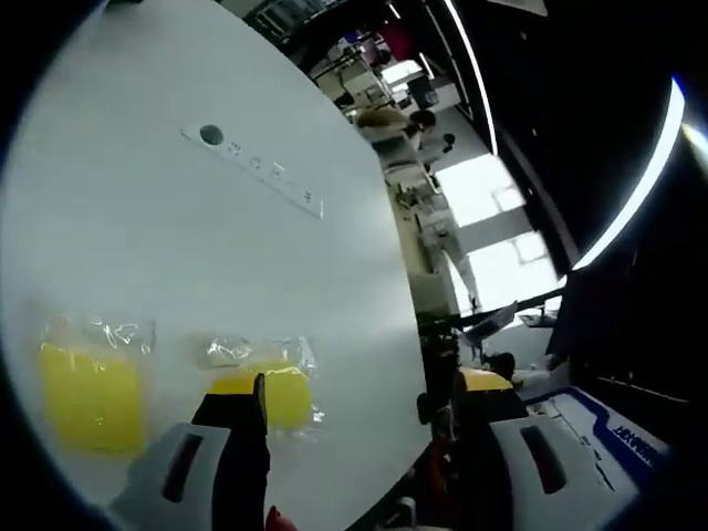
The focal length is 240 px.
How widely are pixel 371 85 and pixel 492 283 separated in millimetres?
5113

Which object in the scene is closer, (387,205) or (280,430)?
(280,430)

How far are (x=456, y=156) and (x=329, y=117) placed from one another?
18.466ft

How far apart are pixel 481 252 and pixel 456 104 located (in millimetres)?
4595

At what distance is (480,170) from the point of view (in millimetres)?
4750

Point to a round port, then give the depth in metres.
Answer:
[211,135], 0.247 metres

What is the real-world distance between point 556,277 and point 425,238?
9.941 ft

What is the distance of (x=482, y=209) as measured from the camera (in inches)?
179.80

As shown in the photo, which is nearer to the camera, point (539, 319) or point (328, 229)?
point (328, 229)

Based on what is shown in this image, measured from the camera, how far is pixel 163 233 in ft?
0.561

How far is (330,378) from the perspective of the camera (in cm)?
31.8

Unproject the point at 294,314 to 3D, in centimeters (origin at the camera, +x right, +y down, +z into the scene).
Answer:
(-8.6, 6.6, 30.4)

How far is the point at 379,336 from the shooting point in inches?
19.38

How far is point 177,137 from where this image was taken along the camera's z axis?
19.5 cm

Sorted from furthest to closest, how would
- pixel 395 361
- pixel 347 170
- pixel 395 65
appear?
pixel 395 65 → pixel 347 170 → pixel 395 361

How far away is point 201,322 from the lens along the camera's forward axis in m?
0.187

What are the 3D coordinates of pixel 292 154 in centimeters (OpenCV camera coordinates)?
(-13.1, -22.1, 41.7)

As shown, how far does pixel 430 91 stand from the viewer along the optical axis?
8.643 ft
